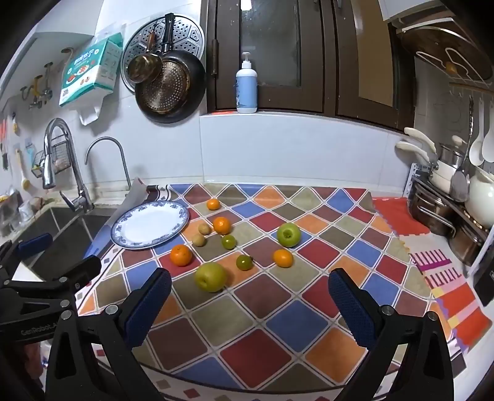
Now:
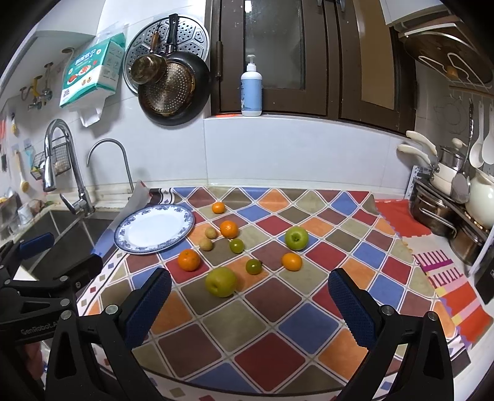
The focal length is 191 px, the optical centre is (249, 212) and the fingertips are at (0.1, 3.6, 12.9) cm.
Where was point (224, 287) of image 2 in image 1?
[213, 282]
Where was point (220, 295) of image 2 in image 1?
[209, 290]
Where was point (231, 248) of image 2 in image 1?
[223, 243]
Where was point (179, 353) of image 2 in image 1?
[167, 346]
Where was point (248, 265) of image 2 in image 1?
[238, 260]
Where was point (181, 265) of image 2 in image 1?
[173, 260]
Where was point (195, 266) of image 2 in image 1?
[186, 262]
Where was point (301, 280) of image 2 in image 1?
[291, 277]
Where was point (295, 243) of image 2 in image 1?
[287, 240]
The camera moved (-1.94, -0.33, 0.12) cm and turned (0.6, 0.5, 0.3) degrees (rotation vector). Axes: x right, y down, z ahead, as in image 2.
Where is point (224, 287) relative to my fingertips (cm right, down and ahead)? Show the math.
Match in image 1: (213, 282)
Lens distortion: too large to triangulate
Depth by eye ≈ 26.4 cm
Right of the camera ≈ -3.7 cm
Down from the camera ≈ 11.1 cm
Offset = (right, down, depth) - fingertips = (-3.7, 11.1, 26.4) - (0.1, 3.6, 12.9) = (-3.8, 7.5, 13.5) cm
Is that point where the fingertips would close? no
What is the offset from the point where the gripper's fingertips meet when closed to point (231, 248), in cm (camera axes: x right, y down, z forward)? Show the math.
Match in image 1: (223, 243)
Lens distortion: small
With the camera's turn undone = (223, 243) rotated by (-0.6, -0.5, -0.3) degrees = (221, 245)
Disparity in x = 221 - 231 = -10 px
Pixels from centre = 221 - 249 = -28 px
Depth = (focal length · move right - pixels from centre · move ahead) / disparity = (191 · (-1.94) - (-28) · 0.12) / (-10) = (-370.54 - (-3.36)) / (-10) = -367.18 / (-10) = 36.7 cm
Right of the camera ≈ -3.6 cm
Down from the camera ≈ 7.1 cm
Offset = (right, down, depth) - fingertips = (-3.6, 7.1, 36.7) - (0.1, 3.6, 12.9) = (-3.7, 3.5, 23.8) cm
Is that point where the fingertips would close? no
